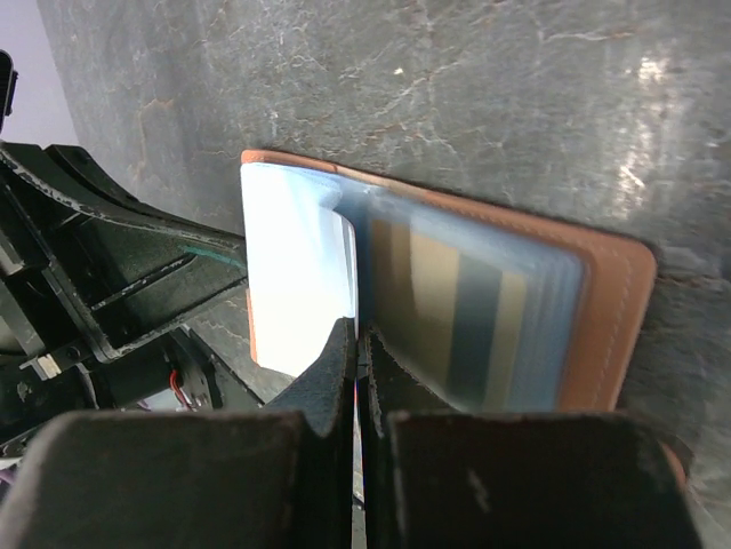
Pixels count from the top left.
The point at [40, 368] vs the point at [330, 113]: how much deeper into the scene is the first? Answer: 29 mm
Straight-line distance, the point at [322, 339] to the pale blue card located at [291, 263]? Answer: 32 mm
Tell me how far into the scene the pale blue card located at [291, 263] sits, measured from the camera. Answer: 178 mm
in the picture how much farther away the point at [229, 187] is than the point at [131, 247] Answer: 33 mm
